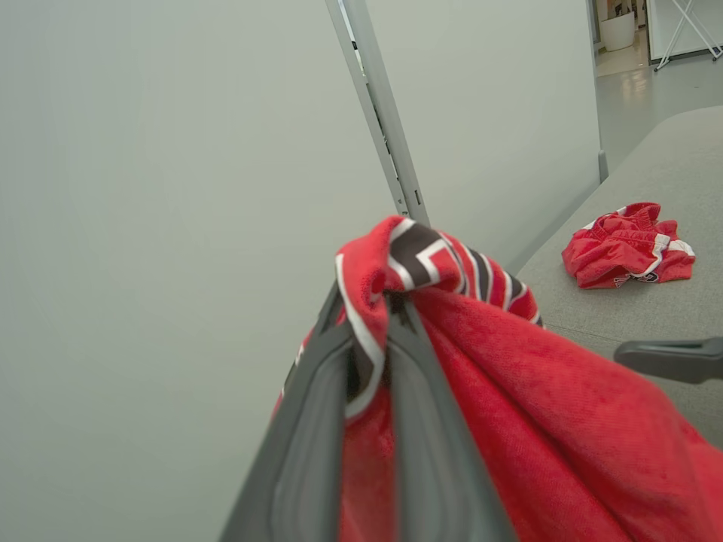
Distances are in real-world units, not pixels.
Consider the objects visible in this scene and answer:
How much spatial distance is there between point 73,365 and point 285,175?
1.349 feet

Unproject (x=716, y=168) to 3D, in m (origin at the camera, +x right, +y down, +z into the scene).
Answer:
(0.711, -0.205, 0.706)

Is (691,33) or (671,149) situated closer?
(671,149)

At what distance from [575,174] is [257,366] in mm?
1213

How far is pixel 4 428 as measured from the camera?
17.18 inches

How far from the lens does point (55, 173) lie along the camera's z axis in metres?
0.427

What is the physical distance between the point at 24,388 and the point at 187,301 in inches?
8.64

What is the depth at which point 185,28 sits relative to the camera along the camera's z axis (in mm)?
489

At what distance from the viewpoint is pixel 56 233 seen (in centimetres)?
43.9

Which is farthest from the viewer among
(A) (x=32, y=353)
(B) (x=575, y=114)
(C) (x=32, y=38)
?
(B) (x=575, y=114)

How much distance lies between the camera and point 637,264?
501mm

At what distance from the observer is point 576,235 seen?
0.619 metres

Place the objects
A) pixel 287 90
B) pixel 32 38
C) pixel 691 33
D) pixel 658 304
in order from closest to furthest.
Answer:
pixel 32 38 → pixel 658 304 → pixel 287 90 → pixel 691 33

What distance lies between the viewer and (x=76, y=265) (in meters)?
0.459

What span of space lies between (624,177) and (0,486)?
124.1cm

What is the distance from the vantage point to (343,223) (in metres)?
0.712

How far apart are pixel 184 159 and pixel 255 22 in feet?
0.801

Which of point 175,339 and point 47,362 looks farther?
point 175,339

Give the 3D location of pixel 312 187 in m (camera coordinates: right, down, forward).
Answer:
(-0.088, -0.153, 0.660)

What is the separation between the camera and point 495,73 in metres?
0.917

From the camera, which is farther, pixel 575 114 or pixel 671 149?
pixel 575 114

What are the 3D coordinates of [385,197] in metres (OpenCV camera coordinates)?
(0.050, -0.156, 0.768)

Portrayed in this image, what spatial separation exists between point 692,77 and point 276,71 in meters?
3.751
